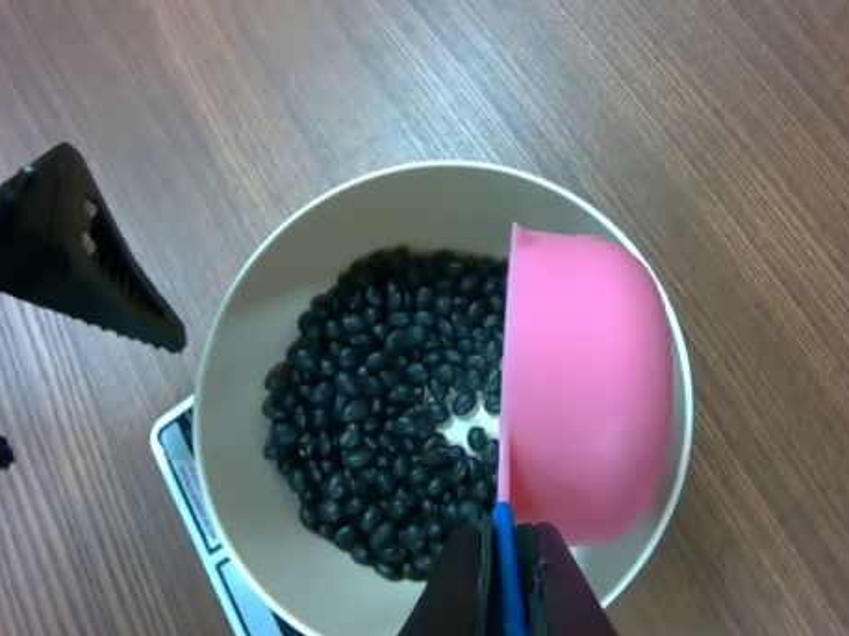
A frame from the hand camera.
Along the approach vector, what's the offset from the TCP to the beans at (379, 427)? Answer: 13.4 centimeters
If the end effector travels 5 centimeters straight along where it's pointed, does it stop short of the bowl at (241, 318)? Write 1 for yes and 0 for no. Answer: 1
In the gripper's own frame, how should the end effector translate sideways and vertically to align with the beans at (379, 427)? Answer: left: 5.5 centimeters; down: 6.6 centimeters
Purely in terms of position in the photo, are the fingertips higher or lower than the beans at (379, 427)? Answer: lower
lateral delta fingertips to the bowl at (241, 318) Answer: left: 9.9 centimeters
